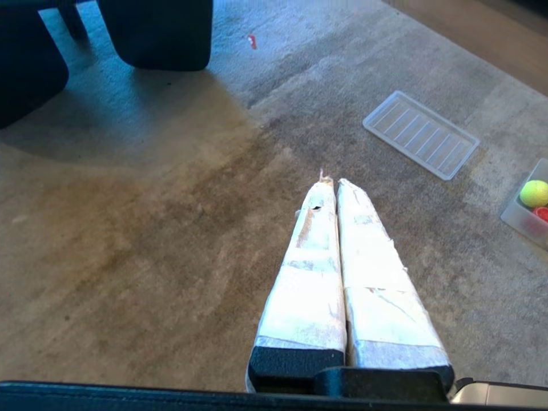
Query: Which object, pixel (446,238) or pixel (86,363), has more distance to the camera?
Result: Pixel (446,238) is farther.
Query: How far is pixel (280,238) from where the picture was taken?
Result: 78.6 centimetres or so.
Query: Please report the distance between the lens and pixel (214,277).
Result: About 73.7 centimetres from the camera.
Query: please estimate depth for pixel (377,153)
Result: About 91.9 centimetres.
